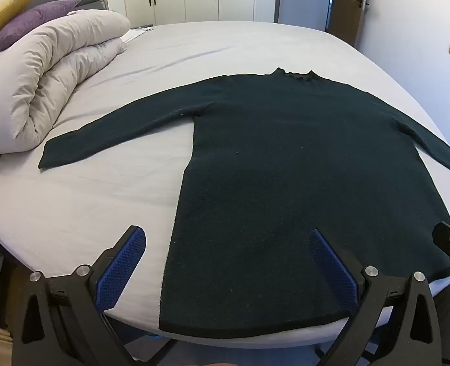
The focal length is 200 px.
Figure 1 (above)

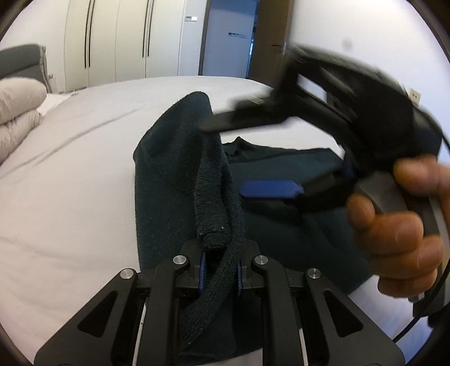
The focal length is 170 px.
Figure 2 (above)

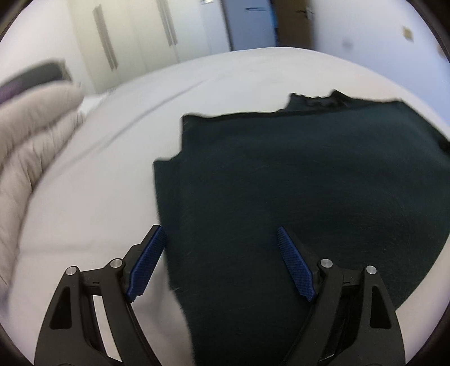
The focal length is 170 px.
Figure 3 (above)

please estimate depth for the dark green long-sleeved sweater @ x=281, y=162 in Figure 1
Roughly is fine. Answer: Approximately 31 cm
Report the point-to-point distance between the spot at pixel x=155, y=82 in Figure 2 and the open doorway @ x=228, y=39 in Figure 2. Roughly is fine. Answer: Approximately 236 cm
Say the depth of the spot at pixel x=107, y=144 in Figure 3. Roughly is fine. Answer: Approximately 36 cm
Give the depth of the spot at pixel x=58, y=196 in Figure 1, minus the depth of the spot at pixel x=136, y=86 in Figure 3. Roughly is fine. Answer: -60 cm
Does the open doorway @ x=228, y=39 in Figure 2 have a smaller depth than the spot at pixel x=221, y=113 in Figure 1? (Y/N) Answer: N
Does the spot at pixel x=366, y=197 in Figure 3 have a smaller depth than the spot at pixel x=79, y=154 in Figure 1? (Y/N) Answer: Y
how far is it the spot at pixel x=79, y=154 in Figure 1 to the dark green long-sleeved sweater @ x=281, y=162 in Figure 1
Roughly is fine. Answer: Approximately 39 cm
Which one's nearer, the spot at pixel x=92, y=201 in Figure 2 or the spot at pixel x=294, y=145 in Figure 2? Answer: The spot at pixel x=92, y=201 in Figure 2
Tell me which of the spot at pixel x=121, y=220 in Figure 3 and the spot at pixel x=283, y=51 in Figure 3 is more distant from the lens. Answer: The spot at pixel x=283, y=51 in Figure 3
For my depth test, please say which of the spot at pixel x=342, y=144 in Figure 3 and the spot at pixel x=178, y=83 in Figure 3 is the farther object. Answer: The spot at pixel x=178, y=83 in Figure 3
